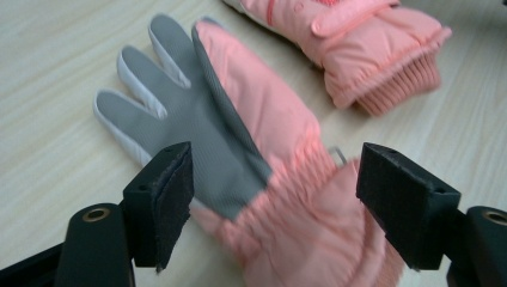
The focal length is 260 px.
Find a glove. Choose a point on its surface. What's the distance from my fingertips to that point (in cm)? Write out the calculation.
Where the fingertips would meet: at (275, 160), depth ≈ 11.4 cm
Glove: at (276, 206), depth ≈ 12.8 cm
Forward = object depth - fingertip depth = 12.8 - 11.4 = 1.4 cm
Right of the fingertips ≈ 0.2 cm
Down from the fingertips ≈ 2.3 cm
Straight-line distance = √(forward² + right² + down²) = √(1.4² + 0.2² + 2.3²) = 2.7 cm
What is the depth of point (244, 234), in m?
0.127
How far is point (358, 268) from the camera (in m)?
0.113
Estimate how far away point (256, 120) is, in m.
0.143
